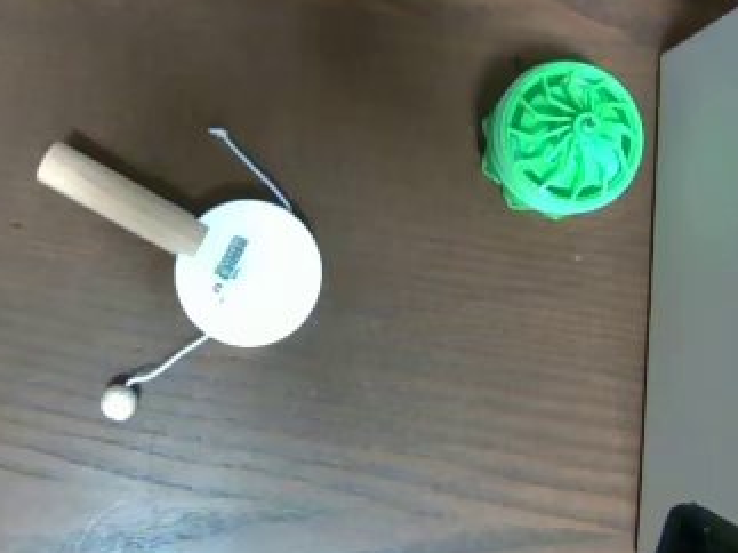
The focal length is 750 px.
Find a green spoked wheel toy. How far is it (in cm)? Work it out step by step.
Pixel: (565, 124)
Opposite edges: (487, 139), (643, 139)
Size in the image = 643 − 487 = 156 px
True size ≈ 5.2 cm
Distance = focal length × true size / size in the image = 750 × 5.2 / 156 = 25.0 cm
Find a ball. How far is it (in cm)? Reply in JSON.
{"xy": [117, 398], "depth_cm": 25.3}
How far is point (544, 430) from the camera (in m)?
0.27
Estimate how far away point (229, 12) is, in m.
0.27
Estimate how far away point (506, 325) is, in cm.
26.8
